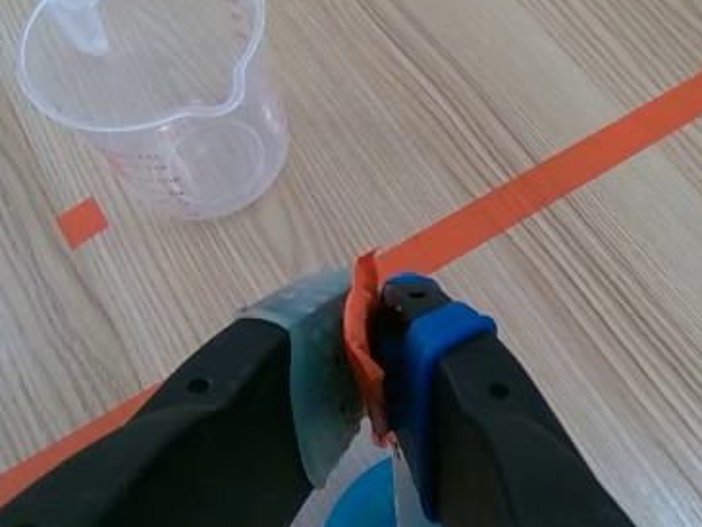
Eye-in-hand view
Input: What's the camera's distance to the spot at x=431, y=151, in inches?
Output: 13.8 inches
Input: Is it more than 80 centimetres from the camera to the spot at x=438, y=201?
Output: No
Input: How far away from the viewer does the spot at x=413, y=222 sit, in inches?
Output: 13.2 inches
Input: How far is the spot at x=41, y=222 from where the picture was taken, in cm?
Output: 36.9 centimetres
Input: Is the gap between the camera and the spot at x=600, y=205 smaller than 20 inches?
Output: Yes
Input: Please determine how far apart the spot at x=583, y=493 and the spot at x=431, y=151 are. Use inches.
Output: 11.5 inches
